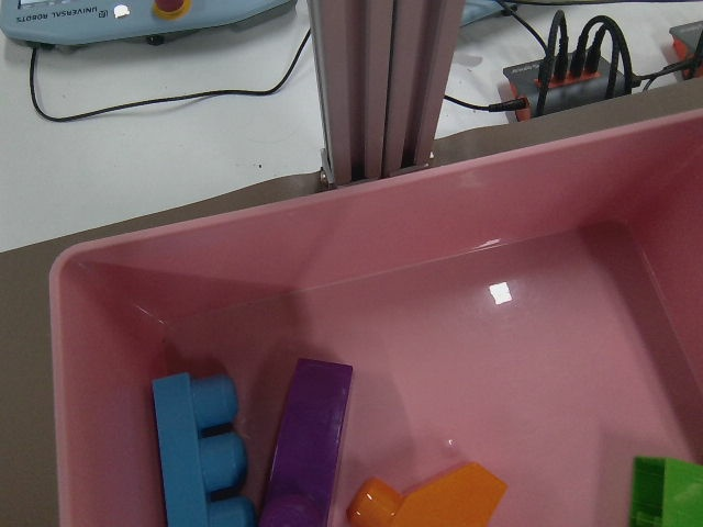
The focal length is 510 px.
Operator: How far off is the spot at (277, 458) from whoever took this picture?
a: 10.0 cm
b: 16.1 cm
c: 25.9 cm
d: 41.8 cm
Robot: c
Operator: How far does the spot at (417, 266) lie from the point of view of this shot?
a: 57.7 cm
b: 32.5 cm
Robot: b
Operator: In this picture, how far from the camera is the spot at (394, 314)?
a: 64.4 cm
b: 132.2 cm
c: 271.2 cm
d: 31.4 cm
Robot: d
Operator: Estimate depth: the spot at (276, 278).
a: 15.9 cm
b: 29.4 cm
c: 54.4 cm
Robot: b
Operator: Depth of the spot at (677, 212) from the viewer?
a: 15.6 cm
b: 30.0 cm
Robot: b
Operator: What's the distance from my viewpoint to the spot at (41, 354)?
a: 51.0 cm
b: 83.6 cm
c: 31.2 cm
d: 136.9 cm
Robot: c
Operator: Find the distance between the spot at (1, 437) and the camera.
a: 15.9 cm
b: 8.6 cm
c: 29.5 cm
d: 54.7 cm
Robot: c
